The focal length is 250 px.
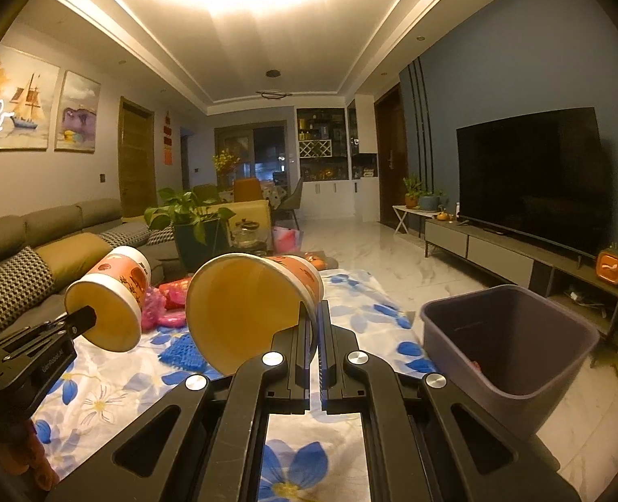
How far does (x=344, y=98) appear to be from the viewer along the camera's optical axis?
4.40 m

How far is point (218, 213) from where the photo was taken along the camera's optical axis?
658 mm

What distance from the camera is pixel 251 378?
6.8 centimetres

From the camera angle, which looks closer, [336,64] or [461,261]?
[461,261]

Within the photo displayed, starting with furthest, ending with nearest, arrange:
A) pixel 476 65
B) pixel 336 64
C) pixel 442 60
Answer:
pixel 336 64, pixel 442 60, pixel 476 65

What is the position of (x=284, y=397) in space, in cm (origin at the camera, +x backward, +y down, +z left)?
(-6.6, 4.4, 0.8)

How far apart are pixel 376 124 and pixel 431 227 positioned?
9.457 ft

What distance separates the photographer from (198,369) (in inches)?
10.77

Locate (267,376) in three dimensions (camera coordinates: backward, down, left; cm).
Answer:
(-7.1, 3.9, 1.3)

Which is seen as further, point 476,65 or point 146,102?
point 146,102

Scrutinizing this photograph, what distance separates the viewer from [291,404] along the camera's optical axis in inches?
2.62

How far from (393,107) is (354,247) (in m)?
2.41

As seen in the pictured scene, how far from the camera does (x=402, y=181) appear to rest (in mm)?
3475

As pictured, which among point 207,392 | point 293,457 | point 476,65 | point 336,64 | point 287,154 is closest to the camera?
point 207,392

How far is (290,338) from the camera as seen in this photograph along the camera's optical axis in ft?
0.30

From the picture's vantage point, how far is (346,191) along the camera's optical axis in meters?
4.88

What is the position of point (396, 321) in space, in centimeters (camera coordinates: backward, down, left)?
(-37.1, 11.3, -14.0)

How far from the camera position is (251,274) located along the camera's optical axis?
150mm

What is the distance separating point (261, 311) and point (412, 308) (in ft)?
4.75

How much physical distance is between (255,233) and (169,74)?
3.14 meters

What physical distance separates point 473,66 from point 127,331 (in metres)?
2.65

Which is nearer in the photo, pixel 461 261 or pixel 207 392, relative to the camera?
pixel 207 392

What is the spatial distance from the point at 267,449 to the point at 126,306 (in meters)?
0.17
